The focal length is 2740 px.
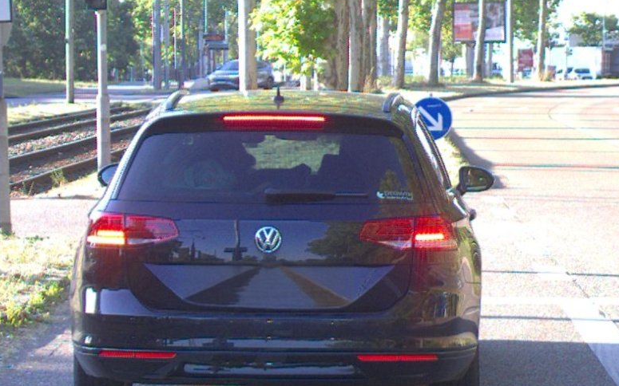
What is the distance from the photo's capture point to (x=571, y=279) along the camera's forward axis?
20.2m

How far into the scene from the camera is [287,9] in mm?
47475

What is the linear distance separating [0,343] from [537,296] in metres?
4.94

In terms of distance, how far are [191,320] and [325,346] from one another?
583mm

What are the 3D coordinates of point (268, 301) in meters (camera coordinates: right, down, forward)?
(-0.17, 0.44, 11.31)

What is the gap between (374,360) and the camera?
1114cm

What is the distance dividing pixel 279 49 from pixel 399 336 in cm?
3828

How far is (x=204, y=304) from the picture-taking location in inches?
446

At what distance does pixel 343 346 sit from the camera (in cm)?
1122

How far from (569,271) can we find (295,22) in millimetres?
26570

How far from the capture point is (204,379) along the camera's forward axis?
11.3 meters

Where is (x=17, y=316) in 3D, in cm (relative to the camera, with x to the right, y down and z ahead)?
(-171, 71, 1603)

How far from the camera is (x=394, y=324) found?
11284 millimetres

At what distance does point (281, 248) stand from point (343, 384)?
2.06 ft

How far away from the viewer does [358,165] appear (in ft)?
37.4

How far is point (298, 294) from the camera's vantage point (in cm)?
1134

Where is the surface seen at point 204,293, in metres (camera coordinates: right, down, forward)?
(-0.43, 0.42, 11.37)
